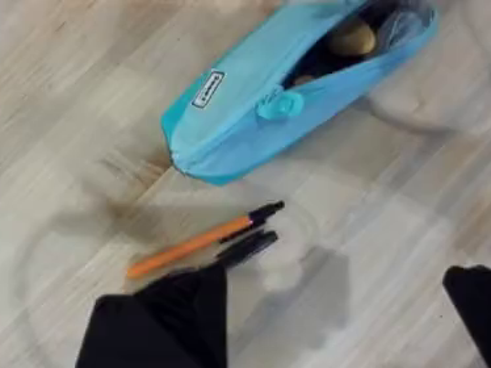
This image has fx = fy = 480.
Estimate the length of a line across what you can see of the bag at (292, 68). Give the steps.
Actual span ≈ 8.7 cm
Endpoints: (261, 24), (328, 119)
Span in the image = √((328 - 261)² + (119 - 24)²) = 116 px
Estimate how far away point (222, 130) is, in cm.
33.0
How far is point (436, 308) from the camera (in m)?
0.440
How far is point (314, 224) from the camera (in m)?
0.426
